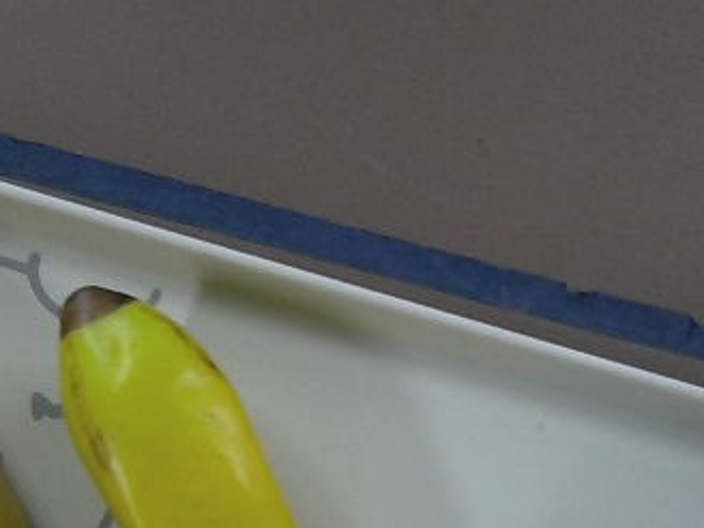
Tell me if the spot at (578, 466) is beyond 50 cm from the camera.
No
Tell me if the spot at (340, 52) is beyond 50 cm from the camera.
No
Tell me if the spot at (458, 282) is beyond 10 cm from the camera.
Yes
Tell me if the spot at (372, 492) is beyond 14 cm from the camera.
Yes
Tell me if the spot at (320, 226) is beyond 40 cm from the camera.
No
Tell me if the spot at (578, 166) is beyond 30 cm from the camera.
No
